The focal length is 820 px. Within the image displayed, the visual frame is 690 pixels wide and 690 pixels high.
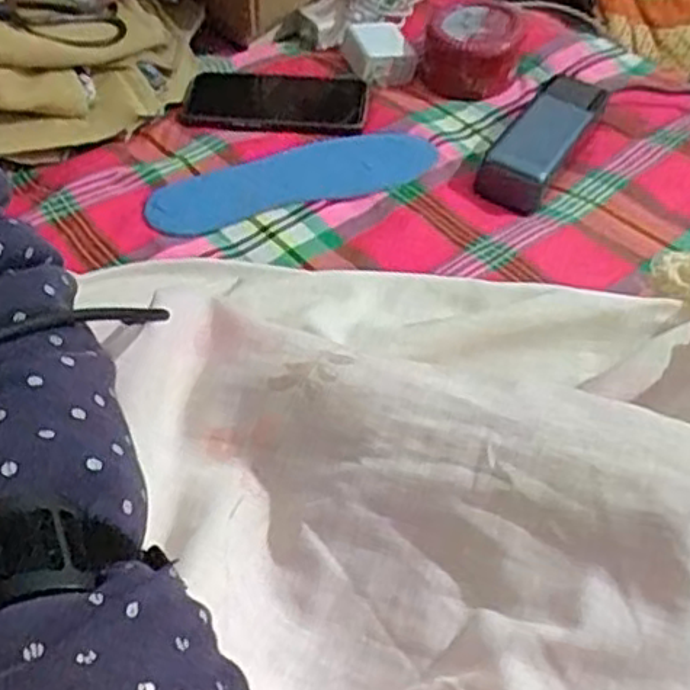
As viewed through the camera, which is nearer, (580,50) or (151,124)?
(151,124)

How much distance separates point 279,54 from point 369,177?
9.24 inches

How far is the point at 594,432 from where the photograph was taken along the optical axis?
0.317 metres

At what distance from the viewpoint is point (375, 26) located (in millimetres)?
824

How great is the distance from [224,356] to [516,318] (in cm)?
19.1

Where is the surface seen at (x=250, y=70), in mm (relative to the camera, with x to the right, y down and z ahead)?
(-96, -273, 840)

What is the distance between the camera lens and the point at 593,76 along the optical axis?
0.816 m

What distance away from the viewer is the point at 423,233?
64.7 cm

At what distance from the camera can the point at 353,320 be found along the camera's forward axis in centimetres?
52.0

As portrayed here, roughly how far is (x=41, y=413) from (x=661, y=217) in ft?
1.859

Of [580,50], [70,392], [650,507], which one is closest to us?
[70,392]

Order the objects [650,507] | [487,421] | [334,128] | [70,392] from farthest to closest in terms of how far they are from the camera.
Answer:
1. [334,128]
2. [487,421]
3. [650,507]
4. [70,392]

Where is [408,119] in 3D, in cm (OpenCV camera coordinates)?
(5.5, -20.0, 76.4)

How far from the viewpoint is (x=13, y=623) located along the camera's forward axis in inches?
7.58

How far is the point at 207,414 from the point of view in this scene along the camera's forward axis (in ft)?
1.252

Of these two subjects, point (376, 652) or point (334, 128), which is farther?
point (334, 128)

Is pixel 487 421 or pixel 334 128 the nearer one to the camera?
pixel 487 421

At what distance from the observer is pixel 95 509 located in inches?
9.13

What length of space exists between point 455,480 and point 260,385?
4.25 inches

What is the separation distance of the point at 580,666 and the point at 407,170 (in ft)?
1.625

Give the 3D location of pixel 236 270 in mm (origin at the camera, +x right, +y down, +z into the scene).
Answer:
(-76, -51, 571)

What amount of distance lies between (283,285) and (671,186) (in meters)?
0.347

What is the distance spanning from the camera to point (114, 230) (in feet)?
2.058
